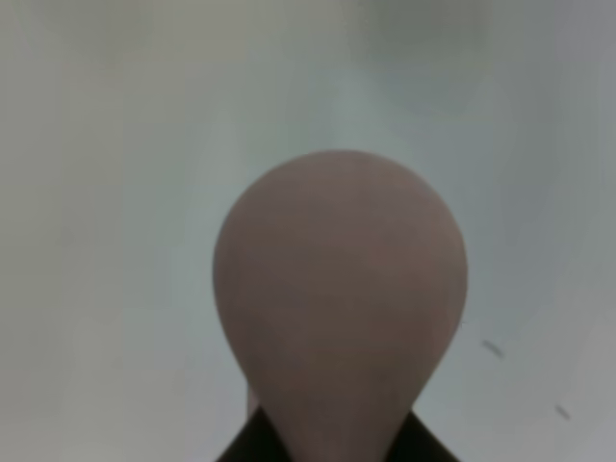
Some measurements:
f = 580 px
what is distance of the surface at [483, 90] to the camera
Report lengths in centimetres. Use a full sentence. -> The surface at [483, 90] appears at a camera distance of 21.0 centimeters.
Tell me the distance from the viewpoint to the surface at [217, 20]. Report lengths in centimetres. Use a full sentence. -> From the viewpoint of this photo, the surface at [217, 20] is 21.6 centimeters away.
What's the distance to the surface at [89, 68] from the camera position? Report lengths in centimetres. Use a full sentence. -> The distance from the camera to the surface at [89, 68] is 22.5 centimeters.
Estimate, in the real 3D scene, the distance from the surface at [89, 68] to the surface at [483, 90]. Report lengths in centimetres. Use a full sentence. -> Measured point to point, the surface at [89, 68] and the surface at [483, 90] are 14.7 centimeters apart.
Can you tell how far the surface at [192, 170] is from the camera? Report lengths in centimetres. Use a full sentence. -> The surface at [192, 170] has a depth from the camera of 22.7 centimeters.
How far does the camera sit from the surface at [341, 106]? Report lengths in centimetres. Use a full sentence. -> The surface at [341, 106] is at a depth of 21.6 centimeters.
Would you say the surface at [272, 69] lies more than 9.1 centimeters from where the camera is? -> yes
